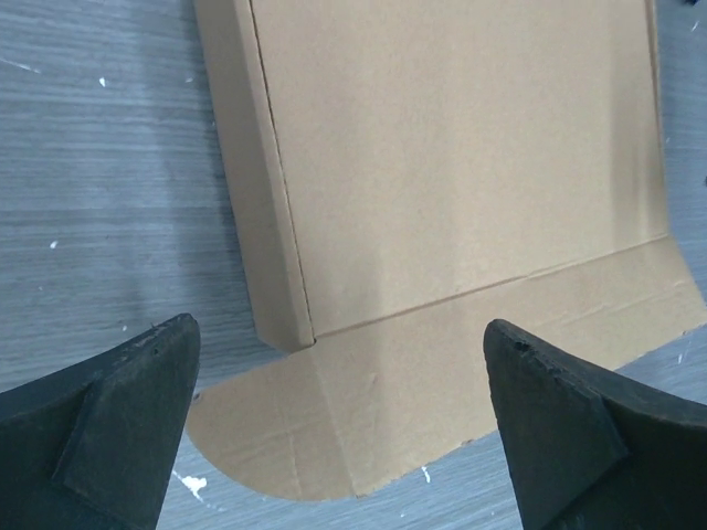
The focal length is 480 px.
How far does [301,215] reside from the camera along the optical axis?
18.4cm

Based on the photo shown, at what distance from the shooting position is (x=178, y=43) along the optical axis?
219 millimetres

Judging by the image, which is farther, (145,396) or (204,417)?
(204,417)

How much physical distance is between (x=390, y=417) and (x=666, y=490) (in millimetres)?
135

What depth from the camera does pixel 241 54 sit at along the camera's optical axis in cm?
17.6

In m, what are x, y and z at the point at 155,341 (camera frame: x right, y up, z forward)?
(-0.048, -0.019, 0.115)

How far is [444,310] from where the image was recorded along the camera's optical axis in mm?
217

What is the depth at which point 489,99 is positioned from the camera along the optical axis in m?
0.230

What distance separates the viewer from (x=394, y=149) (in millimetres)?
204

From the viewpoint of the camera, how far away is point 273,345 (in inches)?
8.32

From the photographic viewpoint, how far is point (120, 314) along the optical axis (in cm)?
21.0

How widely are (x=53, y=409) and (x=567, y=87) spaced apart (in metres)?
0.270

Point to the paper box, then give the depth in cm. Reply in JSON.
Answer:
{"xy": [454, 166], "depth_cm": 22.0}

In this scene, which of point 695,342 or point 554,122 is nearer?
point 554,122

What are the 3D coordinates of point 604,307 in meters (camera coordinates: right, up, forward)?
(0.137, -0.023, 0.261)

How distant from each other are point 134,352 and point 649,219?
0.985 ft

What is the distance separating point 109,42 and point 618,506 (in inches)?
9.42

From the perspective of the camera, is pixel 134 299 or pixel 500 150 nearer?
pixel 134 299
